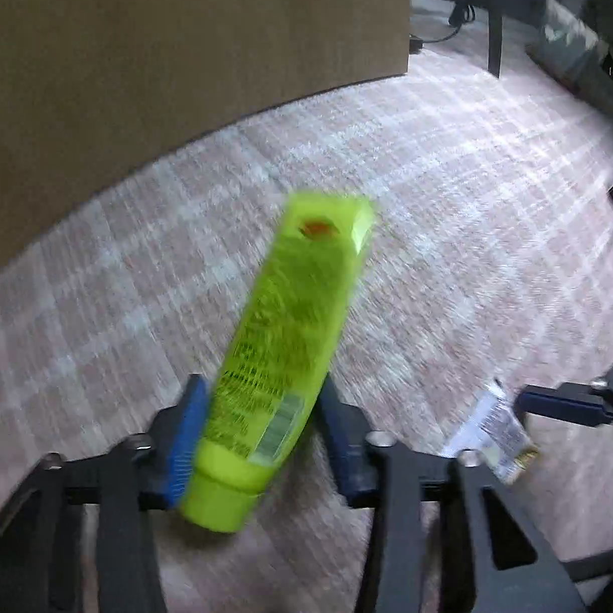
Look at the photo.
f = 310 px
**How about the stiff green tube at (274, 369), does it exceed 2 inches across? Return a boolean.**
false

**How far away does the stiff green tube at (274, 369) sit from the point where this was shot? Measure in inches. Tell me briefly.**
In camera coordinates, the stiff green tube at (274, 369) has a depth of 3.4 inches.

